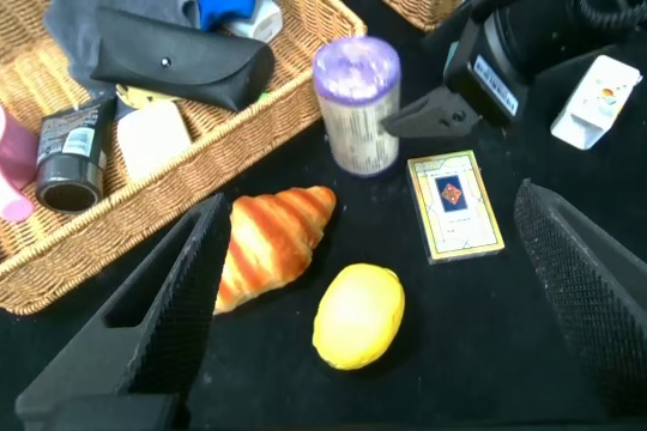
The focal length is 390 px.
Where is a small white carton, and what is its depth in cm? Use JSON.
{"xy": [597, 101], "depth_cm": 35.0}
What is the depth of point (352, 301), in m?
0.27
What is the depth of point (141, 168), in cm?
35.3
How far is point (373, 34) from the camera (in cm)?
45.2
